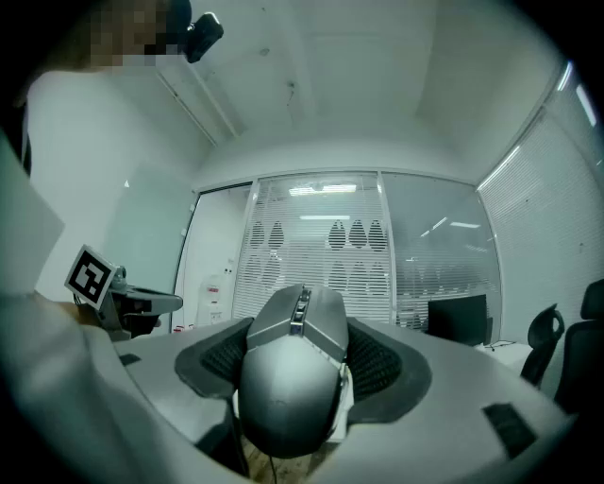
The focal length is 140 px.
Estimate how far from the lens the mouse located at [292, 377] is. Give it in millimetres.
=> about 61 millimetres
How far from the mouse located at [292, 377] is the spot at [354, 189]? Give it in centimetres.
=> about 133.3 centimetres
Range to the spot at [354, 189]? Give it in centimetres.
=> about 117.7 centimetres
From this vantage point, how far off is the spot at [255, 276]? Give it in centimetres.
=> about 112.8 centimetres
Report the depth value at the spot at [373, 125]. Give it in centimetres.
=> about 134.2 centimetres
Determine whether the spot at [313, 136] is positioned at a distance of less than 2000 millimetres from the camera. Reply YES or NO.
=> YES
